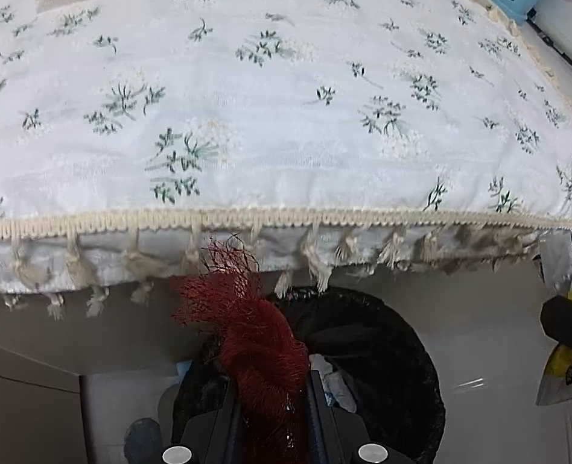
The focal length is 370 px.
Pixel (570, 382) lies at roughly twelve centimetres from the camera.
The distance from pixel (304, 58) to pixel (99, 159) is fifteen centimetres.
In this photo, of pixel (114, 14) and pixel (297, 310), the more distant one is pixel (297, 310).
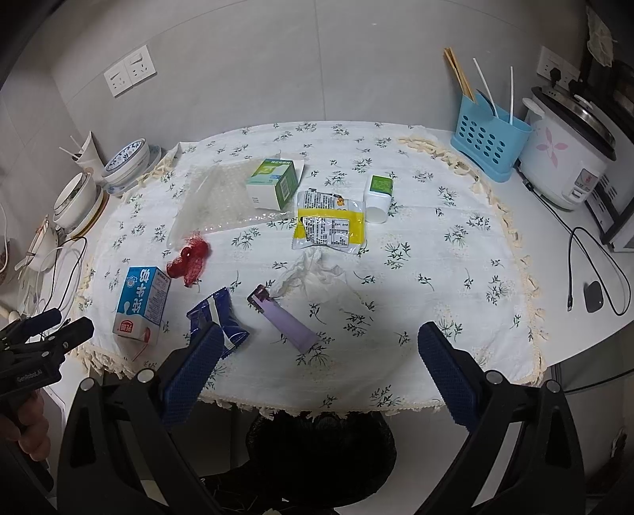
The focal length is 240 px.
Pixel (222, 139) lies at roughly fifty-two centimetres from the camera.
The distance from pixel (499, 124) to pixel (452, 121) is eighteen centimetres.
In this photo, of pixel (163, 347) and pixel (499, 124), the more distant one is pixel (499, 124).
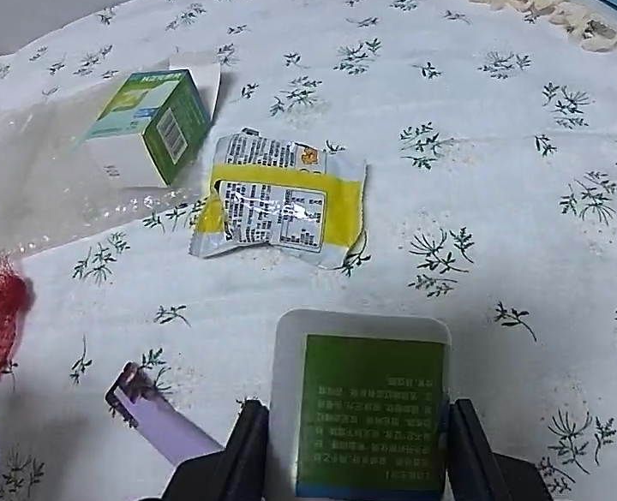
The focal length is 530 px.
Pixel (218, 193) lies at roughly thirty-one centimetres from the camera.
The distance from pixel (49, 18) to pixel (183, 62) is twenty-six centimetres.
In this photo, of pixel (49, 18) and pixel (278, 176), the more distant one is pixel (49, 18).
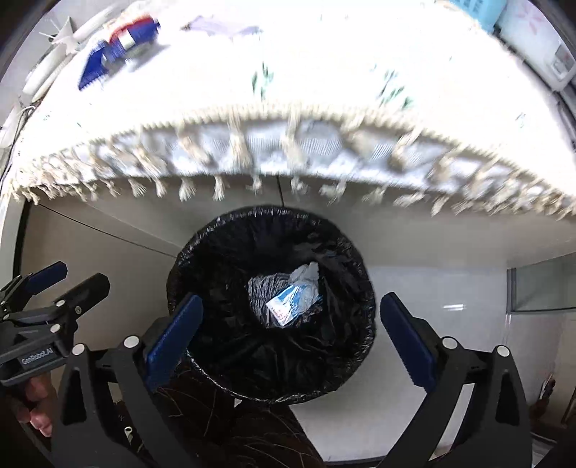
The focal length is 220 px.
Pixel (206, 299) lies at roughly thirty-four centimetres from the camera.
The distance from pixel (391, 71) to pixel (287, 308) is forty-six centimetres.
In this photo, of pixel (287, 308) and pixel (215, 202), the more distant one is pixel (287, 308).
